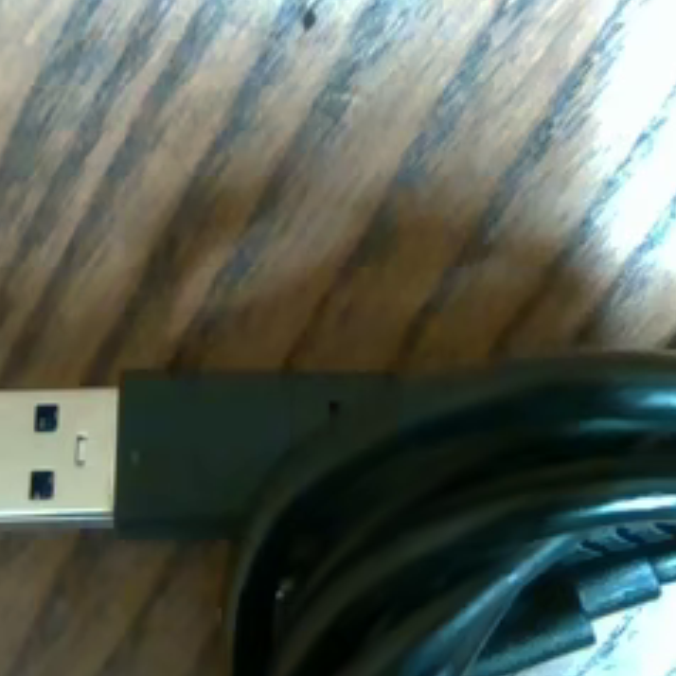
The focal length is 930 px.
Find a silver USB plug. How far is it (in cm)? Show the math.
Position in the image: (44, 441)
Endpoints: (41, 522), (47, 389)
Size in the image = √((47 − 41)² + (522 − 389)²) = 133 px
Physical size ≈ 1.2 cm
Depth = focal length × physical size / size in the image = 930 × 1.2 / 133 = 8.4 cm
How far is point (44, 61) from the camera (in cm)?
7.8
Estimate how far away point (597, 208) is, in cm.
8.2
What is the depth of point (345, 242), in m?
0.083
